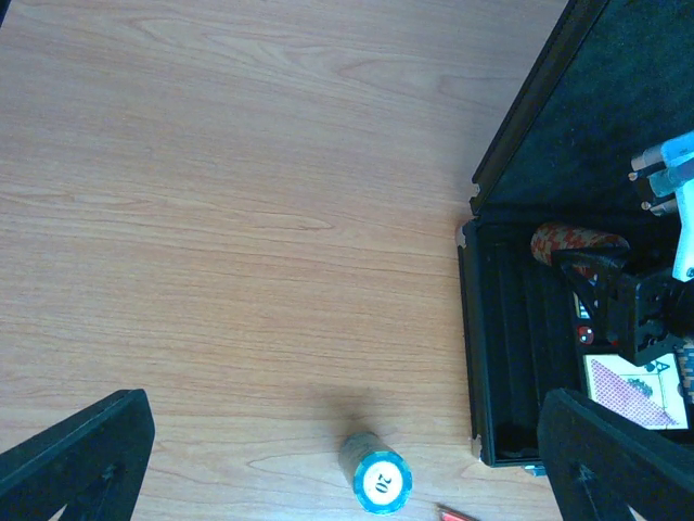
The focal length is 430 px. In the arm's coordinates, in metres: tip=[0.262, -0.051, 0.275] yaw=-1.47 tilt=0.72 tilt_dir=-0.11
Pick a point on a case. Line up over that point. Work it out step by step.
Case: pixel (608, 92)
Going straight down, the gripper lands at: (289, 391)
Error right in the image ≈ 0.199 m
Error up in the image ≈ 0.193 m
Image right, in the arm's axes = (cos(yaw), sin(yaw)) = (cos(-1.47), sin(-1.47)) = (0.101, -0.995)
Image up, in the arm's axes = (-sin(yaw), cos(yaw)) = (0.995, 0.101)
Move = error right × image right + error up × image up = 0.199 × (0.101, -0.995) + 0.193 × (0.995, 0.101) = (0.212, -0.179) m
New position = tip + move = (0.262, -0.051) + (0.212, -0.179) = (0.474, -0.230) m
Length of the move = √(0.212² + (-0.179)²) = 0.277 m
Already lined up (within 0.02 m)? 0.277 ≥ 0.02, so no
